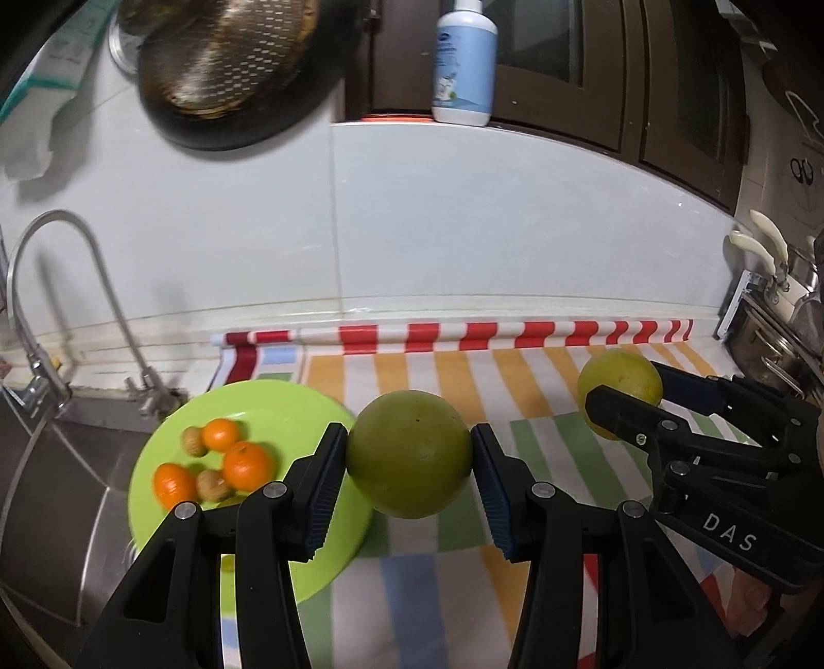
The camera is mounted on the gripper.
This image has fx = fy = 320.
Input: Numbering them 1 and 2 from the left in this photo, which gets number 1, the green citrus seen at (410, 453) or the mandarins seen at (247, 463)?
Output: the mandarins
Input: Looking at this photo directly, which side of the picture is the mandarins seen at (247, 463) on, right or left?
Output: left
